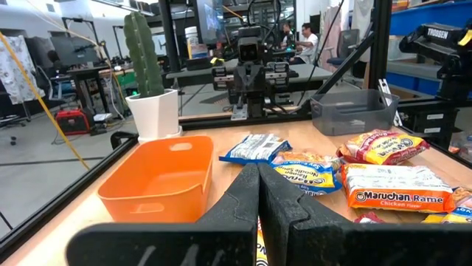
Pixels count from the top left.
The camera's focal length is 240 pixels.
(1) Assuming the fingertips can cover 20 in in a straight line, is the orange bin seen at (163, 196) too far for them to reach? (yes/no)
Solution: no
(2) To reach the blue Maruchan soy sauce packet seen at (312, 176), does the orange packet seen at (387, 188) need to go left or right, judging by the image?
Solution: left
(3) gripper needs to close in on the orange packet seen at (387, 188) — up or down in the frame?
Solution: down
